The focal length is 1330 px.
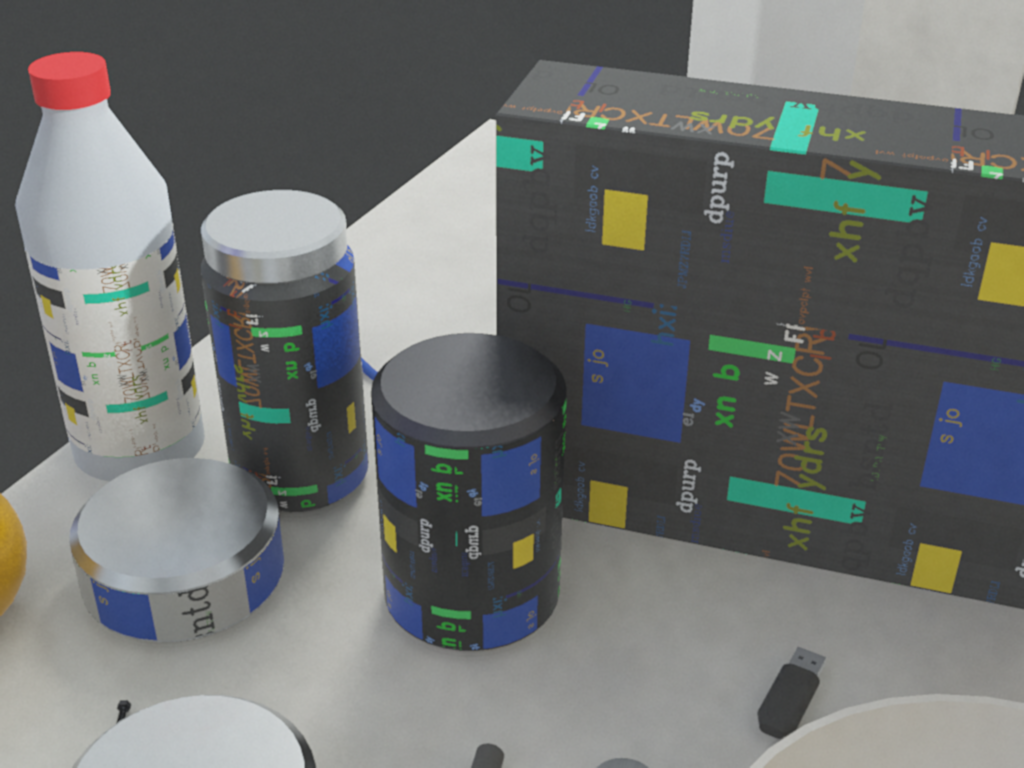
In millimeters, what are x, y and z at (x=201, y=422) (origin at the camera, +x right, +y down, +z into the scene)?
(-151, 19, 645)

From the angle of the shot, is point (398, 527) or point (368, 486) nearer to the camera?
point (398, 527)

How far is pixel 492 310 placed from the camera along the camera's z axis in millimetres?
754

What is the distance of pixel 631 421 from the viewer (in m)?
0.56

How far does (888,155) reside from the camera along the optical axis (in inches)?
18.61

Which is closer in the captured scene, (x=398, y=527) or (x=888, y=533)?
(x=398, y=527)

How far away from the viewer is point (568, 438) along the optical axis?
577 mm

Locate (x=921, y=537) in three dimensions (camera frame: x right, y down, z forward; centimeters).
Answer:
(17.0, 6.4, 55.0)

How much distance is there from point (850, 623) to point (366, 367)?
283 mm

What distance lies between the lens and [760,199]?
48.9 cm

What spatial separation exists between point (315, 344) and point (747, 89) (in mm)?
203

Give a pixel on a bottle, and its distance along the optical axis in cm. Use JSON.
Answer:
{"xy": [106, 278], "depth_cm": 56.3}

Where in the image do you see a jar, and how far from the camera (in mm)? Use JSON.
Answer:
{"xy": [287, 344], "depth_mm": 548}

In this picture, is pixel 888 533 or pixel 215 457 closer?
pixel 888 533

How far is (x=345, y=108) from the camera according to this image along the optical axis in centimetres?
267.6

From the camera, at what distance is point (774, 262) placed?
19.75 inches

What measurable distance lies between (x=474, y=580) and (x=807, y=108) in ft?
0.72

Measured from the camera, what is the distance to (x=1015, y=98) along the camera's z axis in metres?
1.73

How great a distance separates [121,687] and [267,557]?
0.07m
